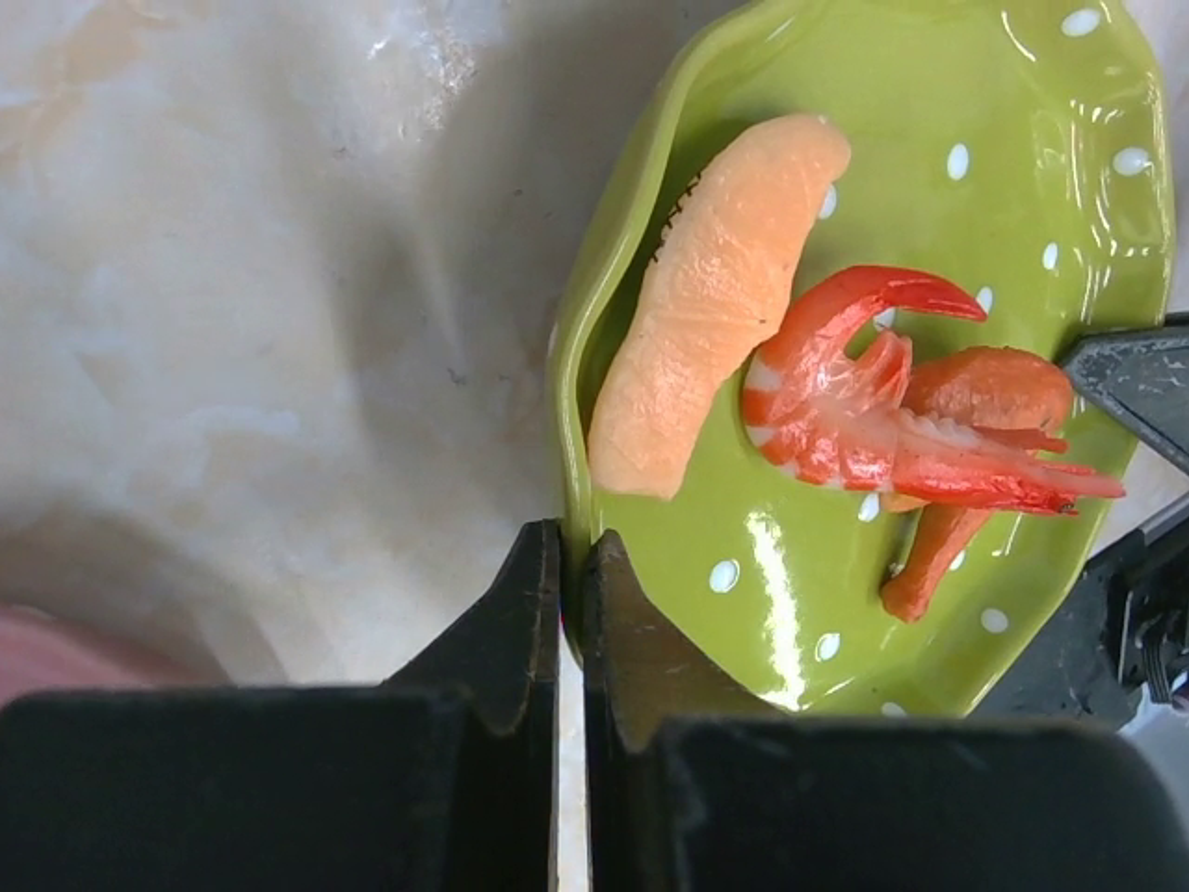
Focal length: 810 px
[request] If the robot picked up the salmon slice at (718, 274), which way would it have to carry it in the image to reach the green plate at (998, 91), down or up?
A. up
B. down
[reply] A. up
[request] So if the green plate at (998, 91) were to go to where the shrimp at (833, 428) is, what's that move in the camera's left/right, up/down and forward/back?
A. right: 4.5 cm, then up: 7.6 cm, then back: 2.2 cm
B. left: 4.5 cm, then up: 7.6 cm, then back: 2.2 cm
C. right: 4.5 cm, then down: 7.6 cm, then back: 2.2 cm
D. left: 4.5 cm, then down: 7.6 cm, then back: 2.2 cm
[reply] D. left: 4.5 cm, then down: 7.6 cm, then back: 2.2 cm
[request] To get to the green plate at (998, 91), must the salmon slice move right or left in the picture?
A. right
B. left
[reply] A. right
